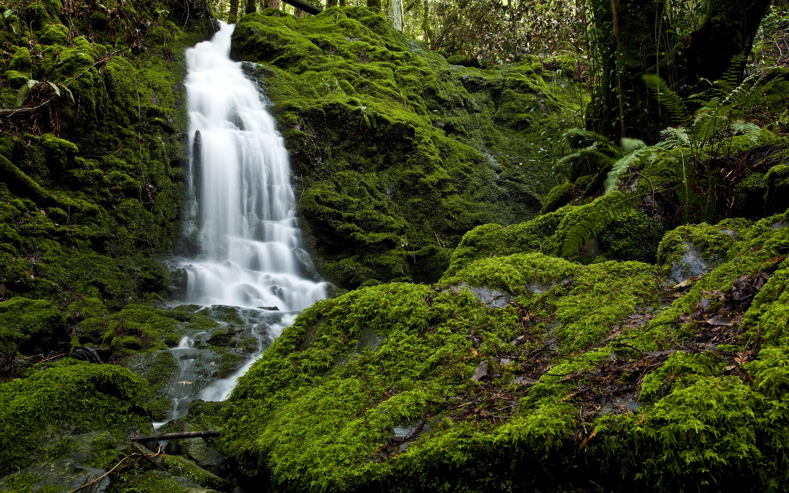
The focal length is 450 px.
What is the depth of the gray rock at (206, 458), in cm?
307.2
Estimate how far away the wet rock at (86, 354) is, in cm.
493.8
